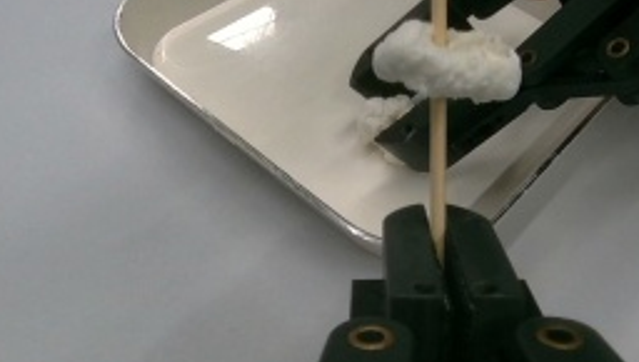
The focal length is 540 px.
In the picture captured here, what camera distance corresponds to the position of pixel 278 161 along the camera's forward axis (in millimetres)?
176

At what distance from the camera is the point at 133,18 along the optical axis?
199mm

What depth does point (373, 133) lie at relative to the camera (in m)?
0.174

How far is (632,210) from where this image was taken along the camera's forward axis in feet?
0.551

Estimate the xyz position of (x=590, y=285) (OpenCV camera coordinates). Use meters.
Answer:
(0.080, 0.031, 0.151)

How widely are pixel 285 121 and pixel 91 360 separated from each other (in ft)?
0.307

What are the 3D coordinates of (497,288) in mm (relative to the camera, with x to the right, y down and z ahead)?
(25, 15, 72)

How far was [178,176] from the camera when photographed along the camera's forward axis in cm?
17.5

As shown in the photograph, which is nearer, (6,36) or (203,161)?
(203,161)

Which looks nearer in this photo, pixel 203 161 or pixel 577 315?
pixel 577 315

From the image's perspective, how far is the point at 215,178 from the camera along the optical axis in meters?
0.174

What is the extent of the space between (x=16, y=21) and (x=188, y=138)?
0.298 ft

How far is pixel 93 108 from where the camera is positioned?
193 mm

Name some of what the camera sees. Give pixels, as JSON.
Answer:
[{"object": "wooden skewer", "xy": [440, 131]}]

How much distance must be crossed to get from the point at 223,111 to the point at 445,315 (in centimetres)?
13.2

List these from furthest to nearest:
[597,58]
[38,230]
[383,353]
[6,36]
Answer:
[6,36] > [38,230] > [597,58] > [383,353]

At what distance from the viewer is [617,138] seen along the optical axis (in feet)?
0.618

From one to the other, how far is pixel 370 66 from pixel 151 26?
8.5cm
